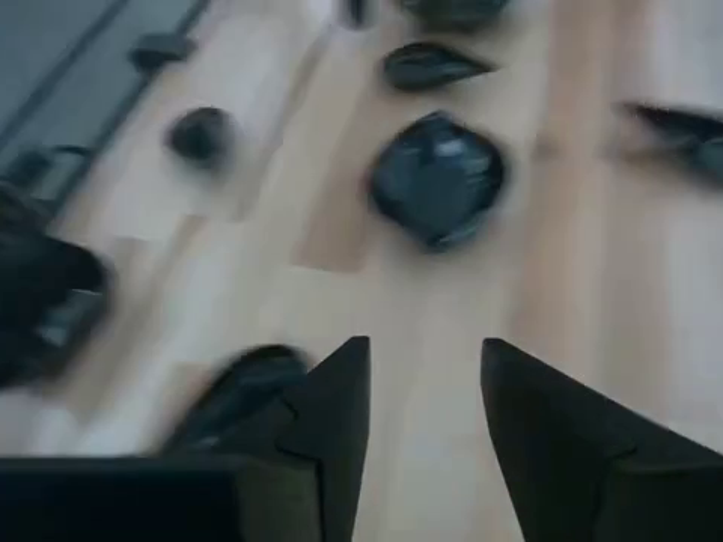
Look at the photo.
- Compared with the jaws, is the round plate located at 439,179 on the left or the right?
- I'd say right.
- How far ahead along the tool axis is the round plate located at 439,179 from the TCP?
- 21.2 cm ahead.
